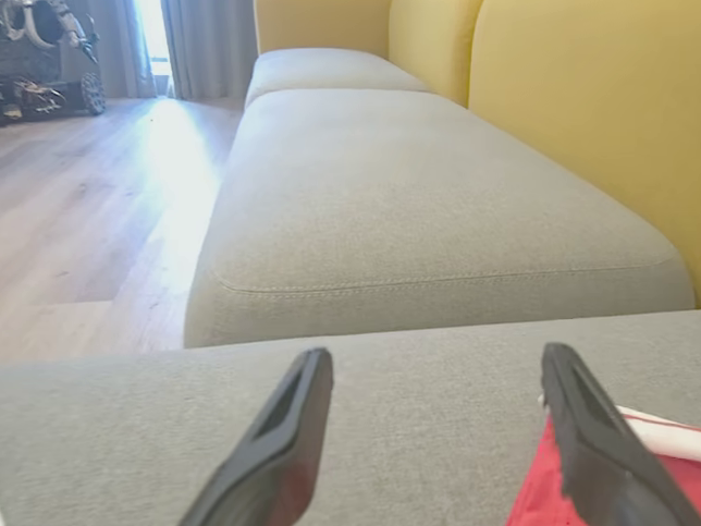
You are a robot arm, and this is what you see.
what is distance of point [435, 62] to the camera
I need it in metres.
1.755
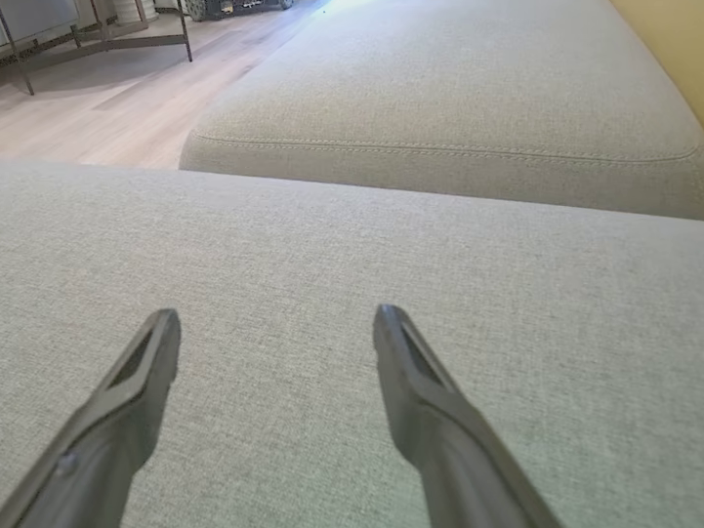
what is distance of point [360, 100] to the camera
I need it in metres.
0.538
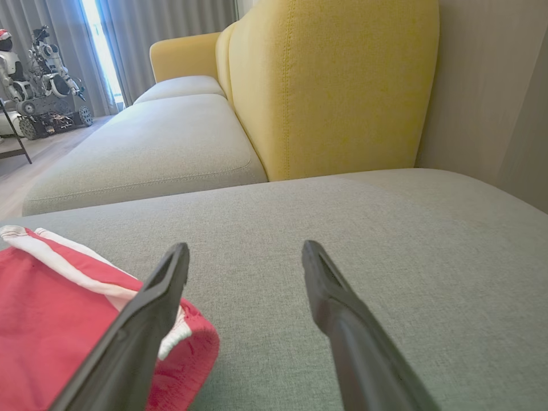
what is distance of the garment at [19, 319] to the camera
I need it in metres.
0.189
